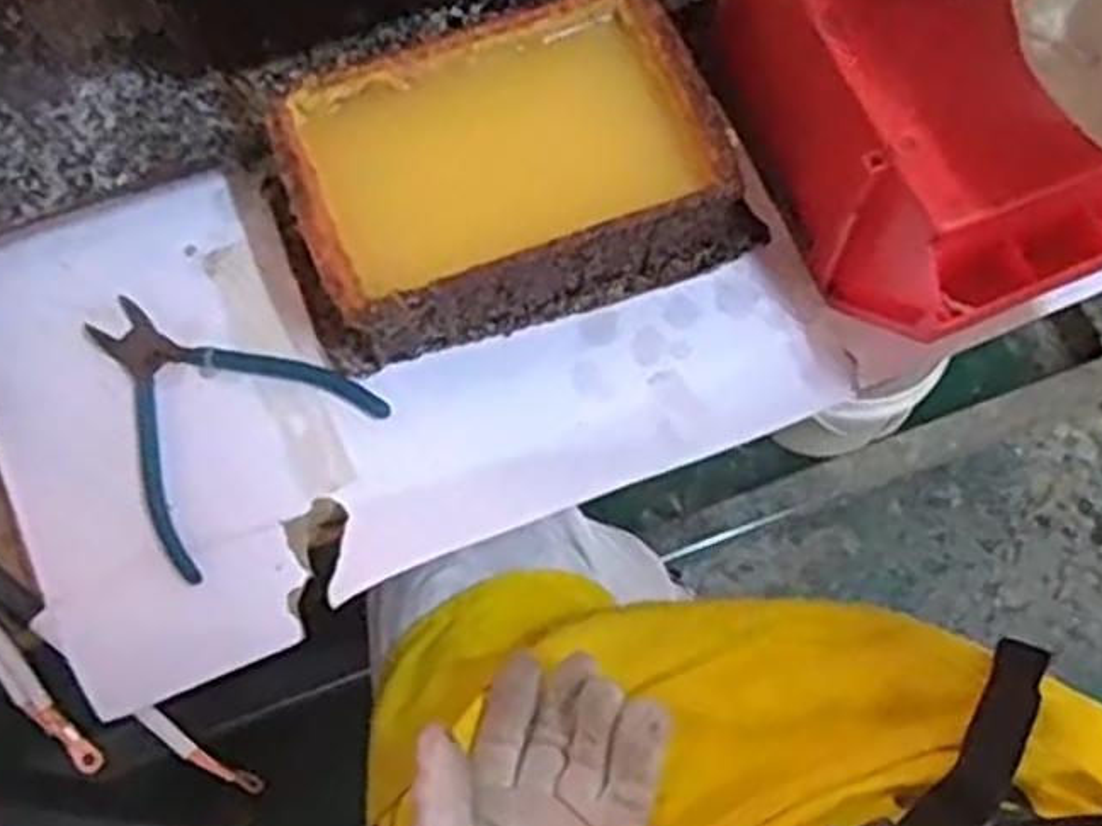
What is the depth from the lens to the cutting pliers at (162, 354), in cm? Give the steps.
Edge pixels: (177, 574), (379, 396)
True size parallel to the image plane ≈ 13.3 cm
Size in pixels = √((379 - 177)² + (574 - 396)²) = 269 px
Focal length ≈ 1190 px
Distance = focal length · true size / size in pixels = 1190 · 13.3 / 269 = 58.8 cm
